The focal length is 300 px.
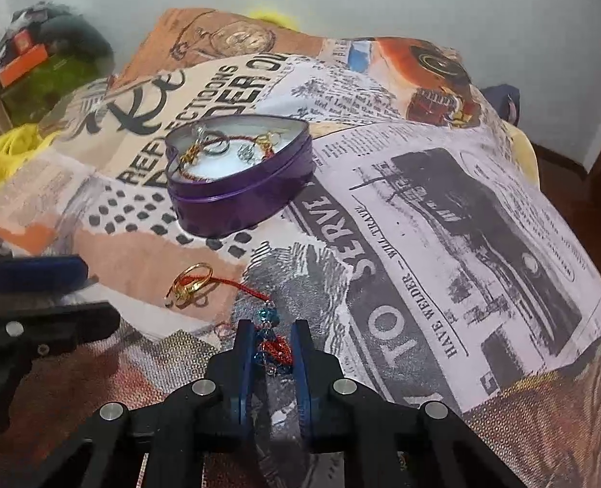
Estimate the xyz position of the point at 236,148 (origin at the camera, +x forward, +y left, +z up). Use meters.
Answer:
(0.191, 0.042, 0.065)

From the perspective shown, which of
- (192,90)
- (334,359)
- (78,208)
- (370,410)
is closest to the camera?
(370,410)

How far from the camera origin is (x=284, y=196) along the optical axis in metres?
0.174

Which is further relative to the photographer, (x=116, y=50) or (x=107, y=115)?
(x=116, y=50)

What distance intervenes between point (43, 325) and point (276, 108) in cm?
25.2

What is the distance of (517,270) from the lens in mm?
135

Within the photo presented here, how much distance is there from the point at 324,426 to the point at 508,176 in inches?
9.54

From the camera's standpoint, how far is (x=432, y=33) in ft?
3.335

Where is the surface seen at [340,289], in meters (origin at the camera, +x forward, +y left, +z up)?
(0.131, -0.018, -0.020)

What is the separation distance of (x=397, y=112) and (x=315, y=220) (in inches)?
8.30

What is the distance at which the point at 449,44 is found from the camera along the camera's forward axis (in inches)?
40.79

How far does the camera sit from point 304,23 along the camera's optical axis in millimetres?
1091

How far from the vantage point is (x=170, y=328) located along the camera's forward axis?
12.3 cm

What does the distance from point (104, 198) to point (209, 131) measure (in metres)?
0.092

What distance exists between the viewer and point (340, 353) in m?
0.113

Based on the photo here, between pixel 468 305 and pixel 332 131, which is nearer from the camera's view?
pixel 468 305

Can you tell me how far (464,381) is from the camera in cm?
9.7

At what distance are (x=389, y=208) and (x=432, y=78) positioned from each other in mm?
499

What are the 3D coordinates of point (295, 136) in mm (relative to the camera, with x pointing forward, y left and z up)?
(185, 2, 70)

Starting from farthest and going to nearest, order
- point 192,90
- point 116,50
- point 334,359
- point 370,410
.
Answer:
point 116,50 → point 192,90 → point 334,359 → point 370,410

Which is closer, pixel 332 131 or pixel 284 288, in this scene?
pixel 284 288

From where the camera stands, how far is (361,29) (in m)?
1.081

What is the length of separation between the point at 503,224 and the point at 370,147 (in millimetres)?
114
